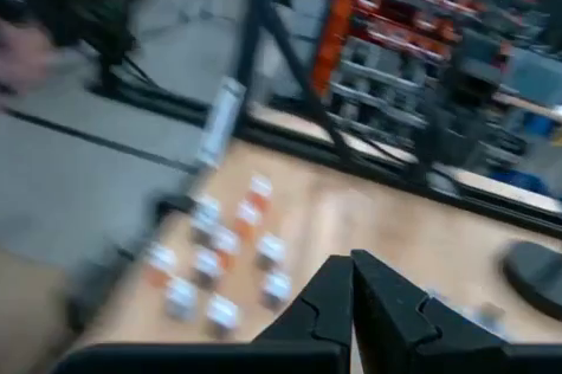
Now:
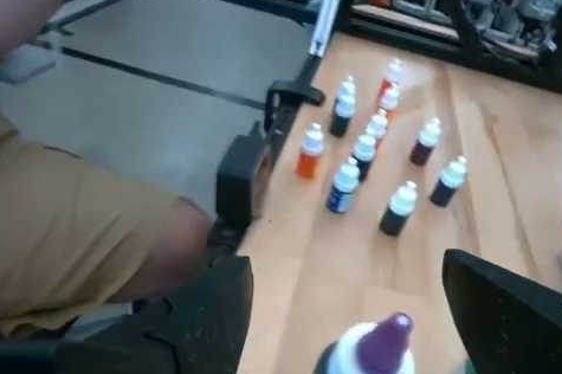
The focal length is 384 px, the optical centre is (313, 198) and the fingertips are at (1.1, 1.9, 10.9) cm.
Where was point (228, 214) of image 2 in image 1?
[69, 322]
